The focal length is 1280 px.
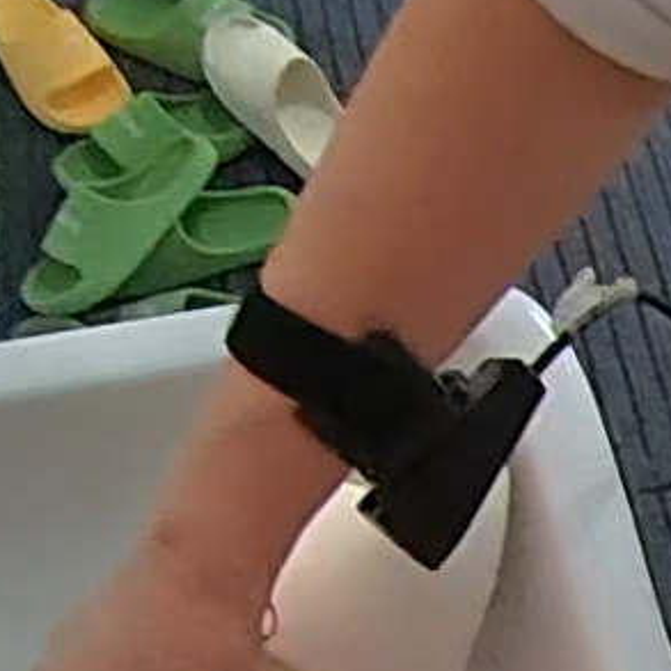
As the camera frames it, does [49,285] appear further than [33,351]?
Yes

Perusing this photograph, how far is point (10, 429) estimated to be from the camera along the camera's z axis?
1.860ft

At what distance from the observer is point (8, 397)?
557 mm

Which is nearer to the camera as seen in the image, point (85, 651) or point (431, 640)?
point (85, 651)

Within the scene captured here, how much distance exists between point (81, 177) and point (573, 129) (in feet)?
3.834

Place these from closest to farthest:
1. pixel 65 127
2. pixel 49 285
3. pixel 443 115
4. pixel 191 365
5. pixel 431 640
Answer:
pixel 443 115
pixel 431 640
pixel 191 365
pixel 49 285
pixel 65 127

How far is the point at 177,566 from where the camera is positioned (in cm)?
37.7

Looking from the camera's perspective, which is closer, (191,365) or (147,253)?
(191,365)

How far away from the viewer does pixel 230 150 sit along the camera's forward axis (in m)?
1.506

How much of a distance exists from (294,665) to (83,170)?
108.0cm

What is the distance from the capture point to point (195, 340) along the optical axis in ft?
1.853

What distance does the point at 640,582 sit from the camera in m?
0.513

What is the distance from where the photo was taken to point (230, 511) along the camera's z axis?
0.373 meters

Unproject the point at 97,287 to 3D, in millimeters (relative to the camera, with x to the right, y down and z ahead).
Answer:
(-261, -53, 1405)

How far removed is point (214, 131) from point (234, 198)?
9.3 centimetres

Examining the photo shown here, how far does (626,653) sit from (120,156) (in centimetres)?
108.1

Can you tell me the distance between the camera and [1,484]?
1.909 feet

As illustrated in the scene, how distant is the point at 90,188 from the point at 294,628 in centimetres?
101.9

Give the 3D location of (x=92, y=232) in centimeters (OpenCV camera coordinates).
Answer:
(-26.2, -11.1, 138.4)

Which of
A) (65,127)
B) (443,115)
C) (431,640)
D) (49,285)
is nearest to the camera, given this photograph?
(443,115)

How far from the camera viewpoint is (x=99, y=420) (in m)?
0.573

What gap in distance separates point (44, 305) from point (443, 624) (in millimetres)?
978

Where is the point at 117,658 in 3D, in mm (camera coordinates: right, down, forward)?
(-65, 97, 386)
